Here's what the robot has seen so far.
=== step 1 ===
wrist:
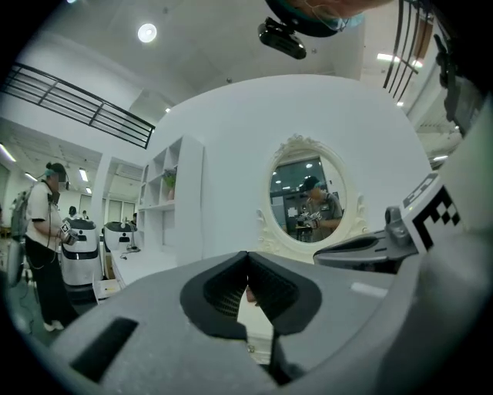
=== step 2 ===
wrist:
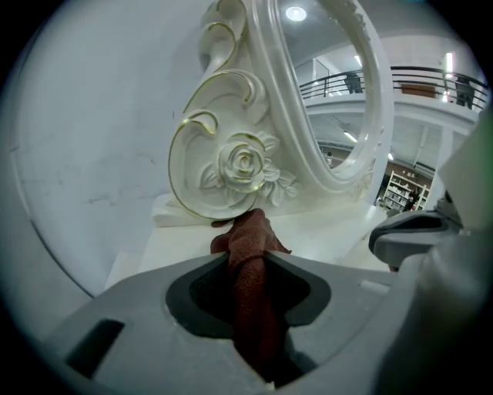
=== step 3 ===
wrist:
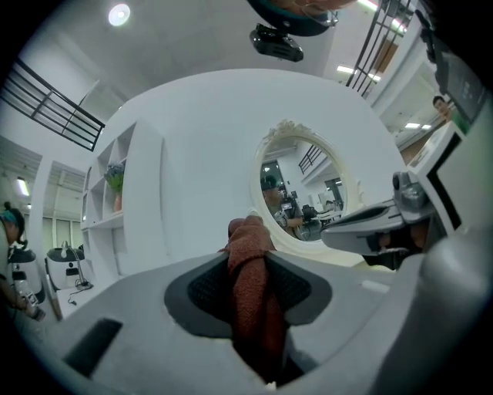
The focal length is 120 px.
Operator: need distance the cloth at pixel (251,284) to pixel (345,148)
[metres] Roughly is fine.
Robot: 0.81 meters
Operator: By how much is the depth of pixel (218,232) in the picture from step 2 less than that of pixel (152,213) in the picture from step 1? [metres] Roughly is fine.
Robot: 1.00 meters
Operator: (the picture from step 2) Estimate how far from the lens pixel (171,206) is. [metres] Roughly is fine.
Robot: 0.13 meters
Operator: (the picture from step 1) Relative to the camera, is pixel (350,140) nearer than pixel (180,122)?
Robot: yes
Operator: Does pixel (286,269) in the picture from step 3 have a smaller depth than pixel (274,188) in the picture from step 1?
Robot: yes
